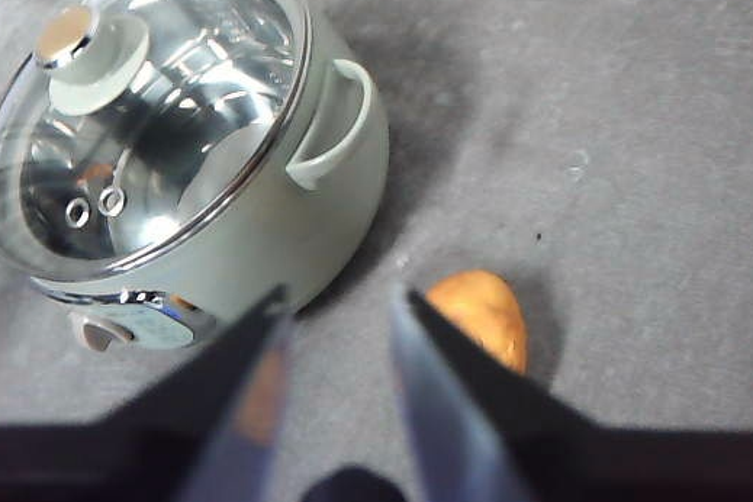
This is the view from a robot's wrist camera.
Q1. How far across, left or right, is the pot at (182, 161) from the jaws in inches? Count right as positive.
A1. -5.0

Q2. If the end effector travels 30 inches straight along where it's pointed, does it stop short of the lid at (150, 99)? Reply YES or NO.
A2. NO

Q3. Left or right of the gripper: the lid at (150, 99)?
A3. left

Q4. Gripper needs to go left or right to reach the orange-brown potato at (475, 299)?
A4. right

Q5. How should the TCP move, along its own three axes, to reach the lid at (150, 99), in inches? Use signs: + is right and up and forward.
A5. -5.7, -2.1, 14.4

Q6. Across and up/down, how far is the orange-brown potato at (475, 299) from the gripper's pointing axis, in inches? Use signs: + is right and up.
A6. 2.7, -4.3

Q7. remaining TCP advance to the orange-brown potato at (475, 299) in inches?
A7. 6.8

